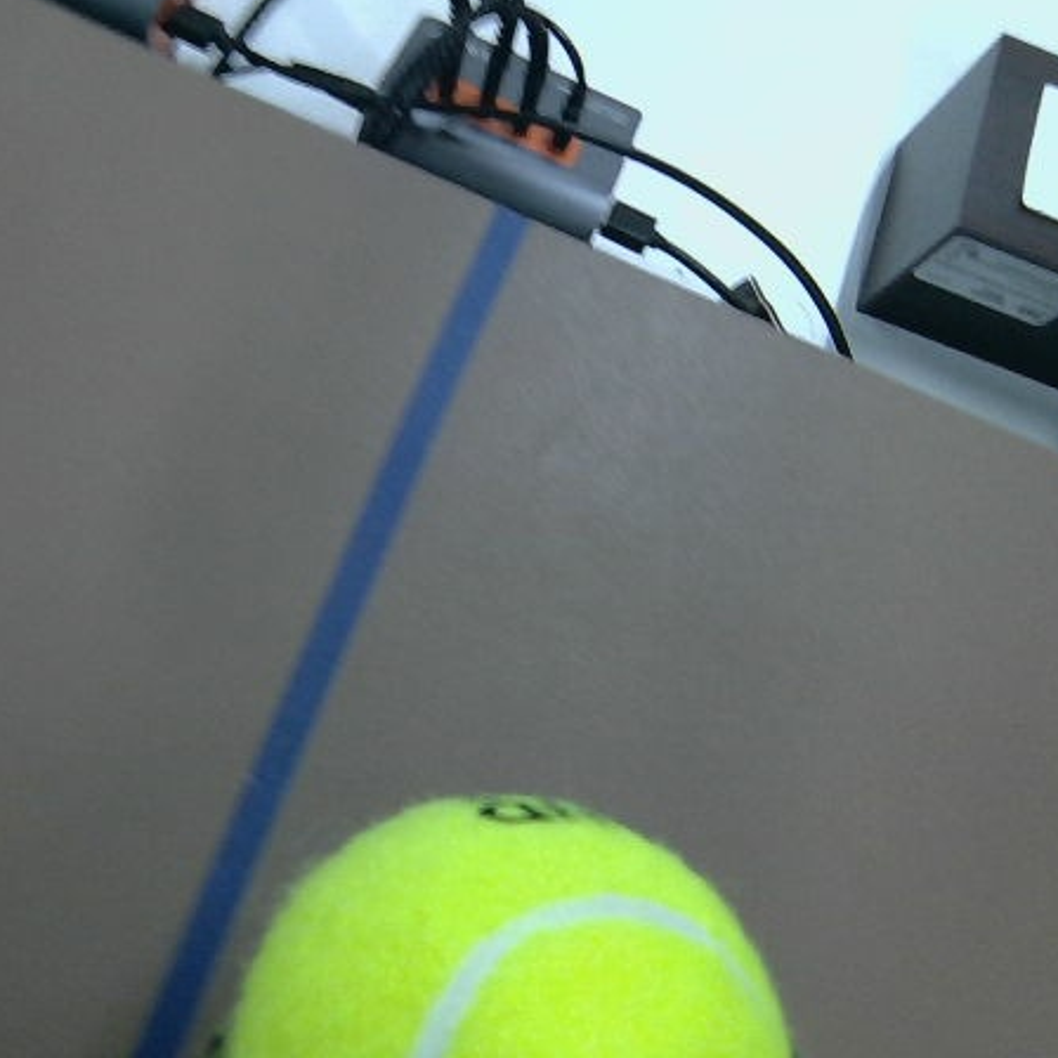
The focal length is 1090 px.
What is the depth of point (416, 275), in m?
0.30
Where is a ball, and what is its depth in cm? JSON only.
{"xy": [501, 926], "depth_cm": 13.3}
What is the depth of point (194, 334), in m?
0.29
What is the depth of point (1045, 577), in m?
0.29
